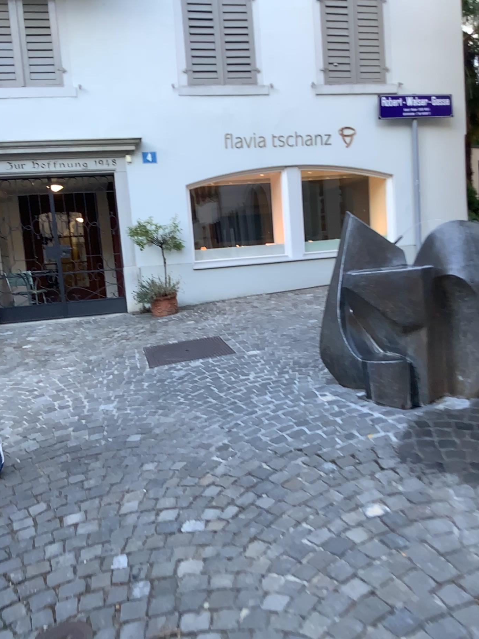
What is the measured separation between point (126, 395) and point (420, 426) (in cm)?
229

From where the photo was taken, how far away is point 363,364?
352cm

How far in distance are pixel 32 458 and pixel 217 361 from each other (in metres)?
1.95

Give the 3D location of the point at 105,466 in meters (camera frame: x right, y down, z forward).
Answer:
(-0.76, 0.83, 3.15)

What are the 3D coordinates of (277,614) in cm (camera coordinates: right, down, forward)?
(12, 96, 181)

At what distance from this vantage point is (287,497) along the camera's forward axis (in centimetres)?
253

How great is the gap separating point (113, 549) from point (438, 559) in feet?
4.27

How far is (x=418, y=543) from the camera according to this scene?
208 cm

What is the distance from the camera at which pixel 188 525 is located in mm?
2428

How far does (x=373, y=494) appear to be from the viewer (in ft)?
8.01

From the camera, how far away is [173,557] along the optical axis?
2224 millimetres

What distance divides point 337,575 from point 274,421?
4.83 ft

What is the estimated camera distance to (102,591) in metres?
2.09

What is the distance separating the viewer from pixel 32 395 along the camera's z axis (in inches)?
176

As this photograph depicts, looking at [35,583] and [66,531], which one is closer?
[35,583]

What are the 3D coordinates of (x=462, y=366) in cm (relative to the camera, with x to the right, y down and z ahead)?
(133, 28, 330)

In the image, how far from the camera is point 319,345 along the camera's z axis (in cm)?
392

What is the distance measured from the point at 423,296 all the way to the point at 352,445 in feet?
3.29

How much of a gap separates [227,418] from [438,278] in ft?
5.17
